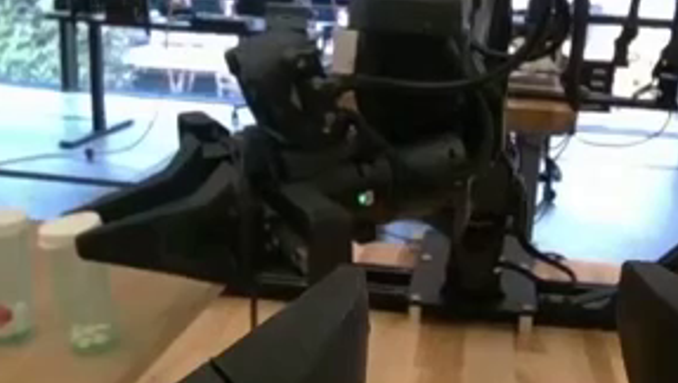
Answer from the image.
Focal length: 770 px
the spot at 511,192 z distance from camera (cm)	70.5
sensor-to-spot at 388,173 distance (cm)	39.7
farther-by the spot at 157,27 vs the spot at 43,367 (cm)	356.2
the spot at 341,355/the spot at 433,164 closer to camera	spot at 341,355
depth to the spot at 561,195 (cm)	359.3
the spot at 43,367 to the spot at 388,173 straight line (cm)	18.5
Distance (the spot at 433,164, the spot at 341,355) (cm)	32.9
